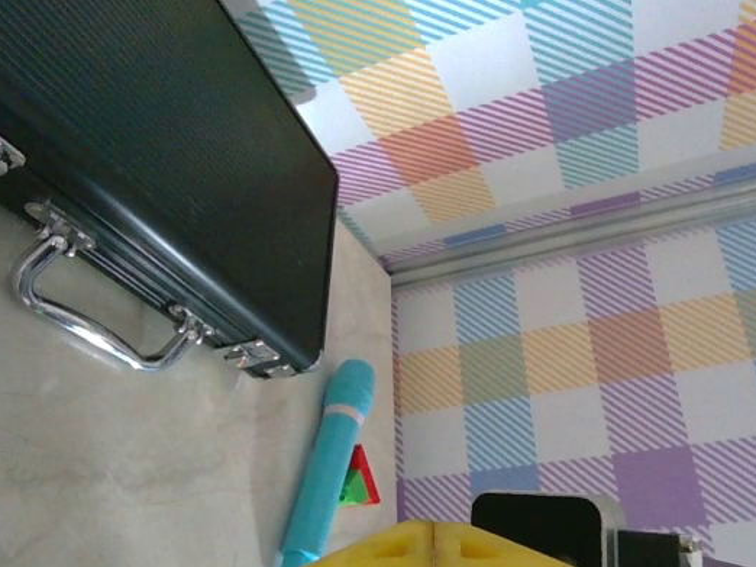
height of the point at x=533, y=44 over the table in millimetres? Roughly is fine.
~254mm
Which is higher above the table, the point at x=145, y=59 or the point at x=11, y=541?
the point at x=145, y=59
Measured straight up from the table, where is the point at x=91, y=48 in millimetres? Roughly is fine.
~66mm
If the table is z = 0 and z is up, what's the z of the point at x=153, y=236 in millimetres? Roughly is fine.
~58mm
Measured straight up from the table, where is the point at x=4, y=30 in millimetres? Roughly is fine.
~66mm
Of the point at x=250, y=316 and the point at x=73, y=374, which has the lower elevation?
the point at x=73, y=374
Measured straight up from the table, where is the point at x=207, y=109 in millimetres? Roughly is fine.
~66mm
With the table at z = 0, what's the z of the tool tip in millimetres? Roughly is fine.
~235mm
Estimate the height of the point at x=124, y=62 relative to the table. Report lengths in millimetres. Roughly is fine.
~66mm
